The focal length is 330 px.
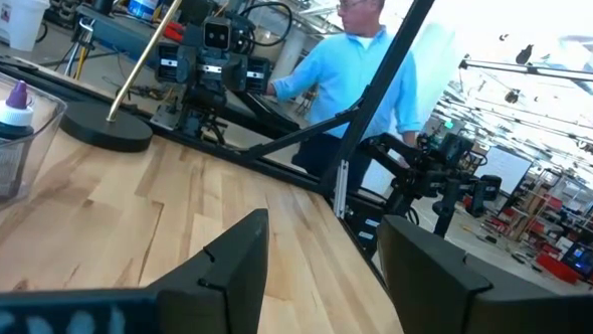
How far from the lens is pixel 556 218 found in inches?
141.18

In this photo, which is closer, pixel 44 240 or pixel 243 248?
pixel 243 248

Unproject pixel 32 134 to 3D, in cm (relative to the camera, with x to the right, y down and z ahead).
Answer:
(-26.3, -3.3, 32.2)

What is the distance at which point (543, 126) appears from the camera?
3882 millimetres

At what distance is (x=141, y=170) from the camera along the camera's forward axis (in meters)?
0.404

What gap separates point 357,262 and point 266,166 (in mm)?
304

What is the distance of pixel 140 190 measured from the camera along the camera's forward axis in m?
0.366

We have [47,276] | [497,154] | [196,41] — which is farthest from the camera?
[497,154]

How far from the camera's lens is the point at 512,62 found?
158.57 inches

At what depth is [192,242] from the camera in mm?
332

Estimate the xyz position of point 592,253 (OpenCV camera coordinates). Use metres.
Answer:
(3.140, 0.912, 3.403)

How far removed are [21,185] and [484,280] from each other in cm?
36.2

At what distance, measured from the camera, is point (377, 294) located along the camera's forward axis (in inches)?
16.28

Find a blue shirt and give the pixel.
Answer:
[364, 79]

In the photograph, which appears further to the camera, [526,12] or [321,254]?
[526,12]

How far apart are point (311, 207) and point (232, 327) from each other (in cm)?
50.0

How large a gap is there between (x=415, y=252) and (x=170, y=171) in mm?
409

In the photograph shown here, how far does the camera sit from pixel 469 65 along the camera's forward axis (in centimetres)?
426.1
